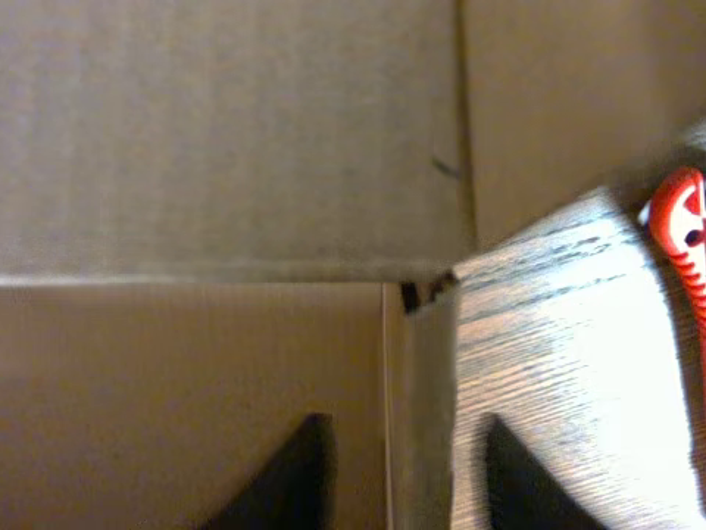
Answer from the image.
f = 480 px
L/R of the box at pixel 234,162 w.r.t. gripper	left
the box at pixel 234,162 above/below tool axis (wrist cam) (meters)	up by 0.040
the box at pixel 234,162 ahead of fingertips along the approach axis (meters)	0.060
